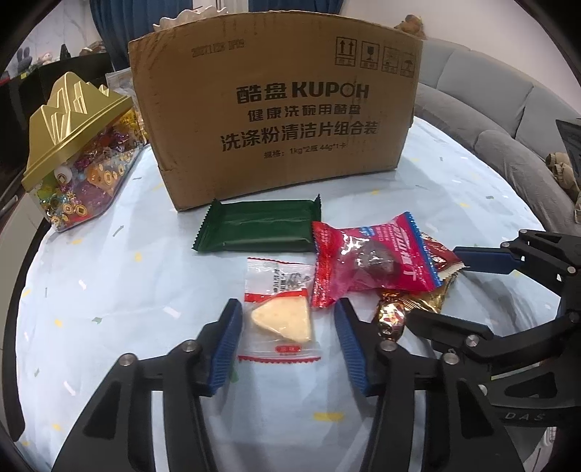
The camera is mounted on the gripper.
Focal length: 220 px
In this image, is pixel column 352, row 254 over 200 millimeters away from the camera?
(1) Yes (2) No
(2)
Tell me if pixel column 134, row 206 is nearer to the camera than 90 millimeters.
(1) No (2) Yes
(1)
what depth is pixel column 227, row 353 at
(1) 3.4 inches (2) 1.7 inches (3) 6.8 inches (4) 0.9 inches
(1)
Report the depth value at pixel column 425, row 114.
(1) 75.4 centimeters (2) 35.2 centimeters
(1)
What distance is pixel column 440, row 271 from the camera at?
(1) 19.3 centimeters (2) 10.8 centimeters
(2)
